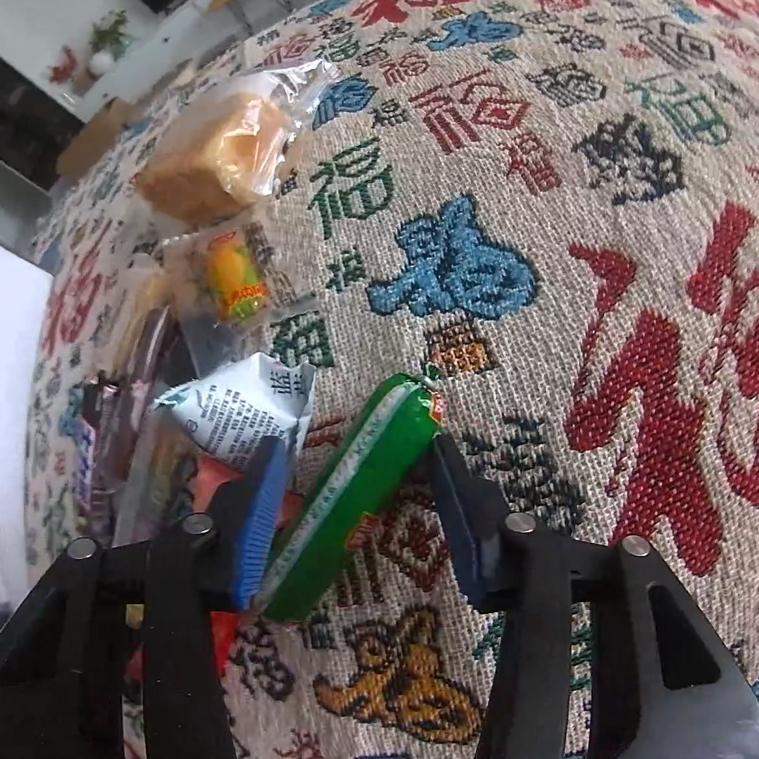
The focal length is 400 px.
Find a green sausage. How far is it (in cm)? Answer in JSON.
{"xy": [352, 493], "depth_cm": 10.6}
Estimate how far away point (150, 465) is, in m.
0.16
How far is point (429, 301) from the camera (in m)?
0.14
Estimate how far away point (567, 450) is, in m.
0.10
